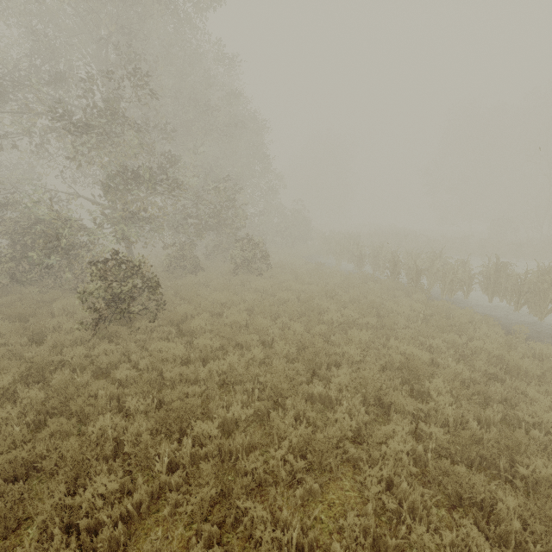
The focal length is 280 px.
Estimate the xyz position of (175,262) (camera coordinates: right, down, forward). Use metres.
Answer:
(-5.31, -0.71, 14.59)

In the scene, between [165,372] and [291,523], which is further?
[165,372]

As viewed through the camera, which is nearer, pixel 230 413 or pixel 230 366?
pixel 230 413

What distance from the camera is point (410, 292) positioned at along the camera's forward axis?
40.1ft

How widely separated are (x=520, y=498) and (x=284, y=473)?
2.76 metres

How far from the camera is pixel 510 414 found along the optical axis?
4855mm

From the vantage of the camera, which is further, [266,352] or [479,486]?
[266,352]

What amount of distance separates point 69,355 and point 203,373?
11.7 feet

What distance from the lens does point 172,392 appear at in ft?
17.3

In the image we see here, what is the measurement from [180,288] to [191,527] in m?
9.70

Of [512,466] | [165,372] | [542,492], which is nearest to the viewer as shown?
[542,492]

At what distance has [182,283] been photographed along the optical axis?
12.0 m

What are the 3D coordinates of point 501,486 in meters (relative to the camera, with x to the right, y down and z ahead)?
(3.05, 2.85, 3.73)

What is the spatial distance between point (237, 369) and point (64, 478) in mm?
3141

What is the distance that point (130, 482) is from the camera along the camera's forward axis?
12.9ft

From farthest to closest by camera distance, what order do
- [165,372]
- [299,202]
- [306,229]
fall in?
[299,202] → [306,229] → [165,372]

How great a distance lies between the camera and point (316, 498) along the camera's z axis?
12.2 feet

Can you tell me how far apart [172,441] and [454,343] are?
7.46m

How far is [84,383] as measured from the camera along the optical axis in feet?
17.7

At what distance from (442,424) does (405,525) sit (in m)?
2.32

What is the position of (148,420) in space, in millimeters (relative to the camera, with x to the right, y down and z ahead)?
(-2161, 2454, 4688)

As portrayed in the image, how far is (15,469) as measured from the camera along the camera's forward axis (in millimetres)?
3850

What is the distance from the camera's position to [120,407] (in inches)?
209
